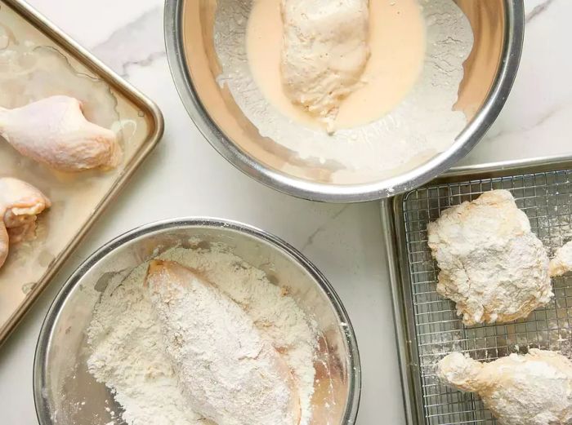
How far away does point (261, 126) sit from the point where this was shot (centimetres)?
90.8

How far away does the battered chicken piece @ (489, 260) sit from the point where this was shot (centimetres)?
87.4

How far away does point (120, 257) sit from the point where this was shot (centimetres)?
88.6

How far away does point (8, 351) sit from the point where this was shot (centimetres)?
93.9

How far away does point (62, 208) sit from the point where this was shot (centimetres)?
92.7

